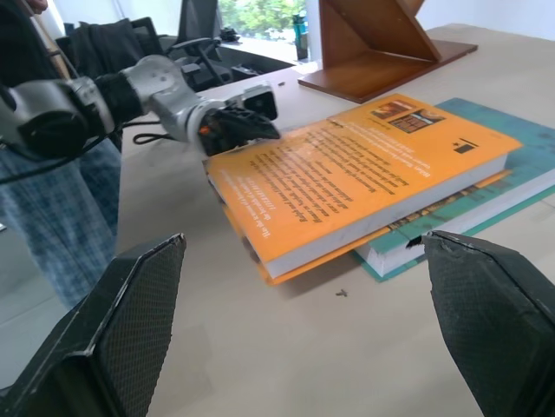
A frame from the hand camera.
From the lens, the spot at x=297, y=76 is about 68 cm away.
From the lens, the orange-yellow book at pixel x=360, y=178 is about 28 cm away.
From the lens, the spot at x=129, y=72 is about 40 cm away.
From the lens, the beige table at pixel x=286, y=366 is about 22 cm away.
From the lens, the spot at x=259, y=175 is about 31 cm away.
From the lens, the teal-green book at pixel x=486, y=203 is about 26 cm away.
